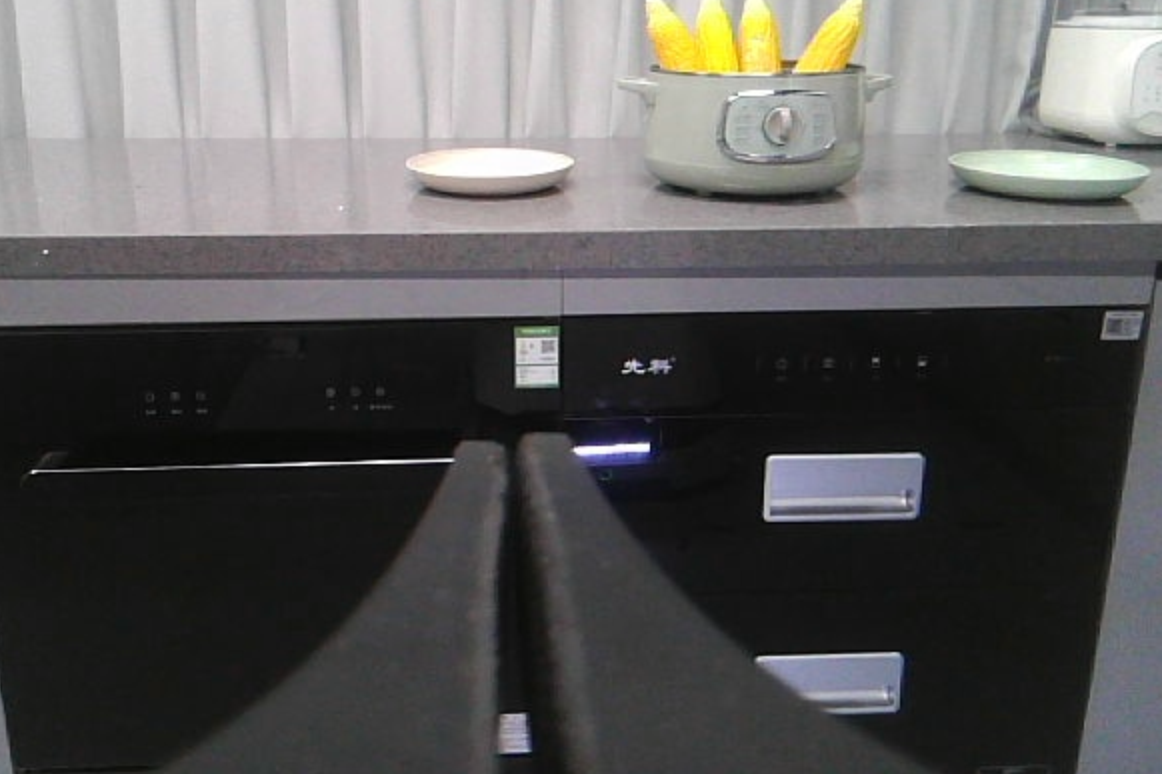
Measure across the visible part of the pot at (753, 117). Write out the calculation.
Real span ≈ 12.2 cm
Edges: (753, 75), (755, 195)
Apparent span = √((755 − 753)² + (195 − 75)²) = 120 px
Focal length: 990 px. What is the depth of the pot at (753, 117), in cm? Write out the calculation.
Distance = focal length × real span ÷ apparent span = 990 × 12.2 ÷ 120 = 100.7 cm
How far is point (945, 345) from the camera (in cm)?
98.5
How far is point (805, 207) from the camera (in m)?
1.02
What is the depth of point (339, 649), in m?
0.07
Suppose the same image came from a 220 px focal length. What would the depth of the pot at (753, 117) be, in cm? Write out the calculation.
Distance = focal length × real span ÷ apparent span = 220 × 12.2 ÷ 120 = 22.4 cm
